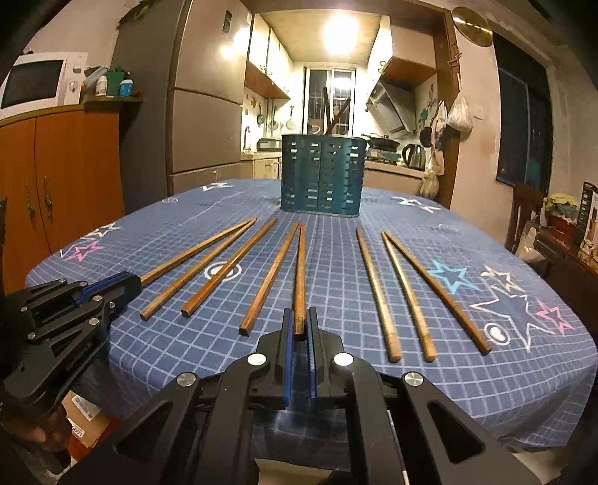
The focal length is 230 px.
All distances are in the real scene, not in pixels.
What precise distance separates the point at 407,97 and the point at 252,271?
2406 millimetres

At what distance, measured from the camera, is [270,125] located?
10.209ft

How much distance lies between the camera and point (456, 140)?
3.448 feet

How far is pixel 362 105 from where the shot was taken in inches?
112.89

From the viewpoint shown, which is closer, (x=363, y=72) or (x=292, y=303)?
(x=292, y=303)

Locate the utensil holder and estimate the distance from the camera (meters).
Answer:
(323, 175), 0.379 meters

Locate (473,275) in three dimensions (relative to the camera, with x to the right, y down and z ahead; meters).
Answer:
(0.214, 0.025, 0.220)

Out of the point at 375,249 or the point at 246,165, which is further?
the point at 246,165

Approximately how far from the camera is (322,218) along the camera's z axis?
0.38 meters

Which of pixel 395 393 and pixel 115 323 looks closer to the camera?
pixel 395 393

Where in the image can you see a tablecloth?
(486, 391)

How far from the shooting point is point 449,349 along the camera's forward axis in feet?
0.41

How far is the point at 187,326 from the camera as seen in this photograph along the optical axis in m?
0.14

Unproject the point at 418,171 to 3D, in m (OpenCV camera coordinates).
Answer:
(0.877, -0.605, 1.436)

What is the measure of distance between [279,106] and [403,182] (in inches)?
98.99

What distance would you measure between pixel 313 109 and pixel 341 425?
380.9 cm

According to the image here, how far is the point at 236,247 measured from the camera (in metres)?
0.27

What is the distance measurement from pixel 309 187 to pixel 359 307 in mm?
274

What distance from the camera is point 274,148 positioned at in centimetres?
295.6
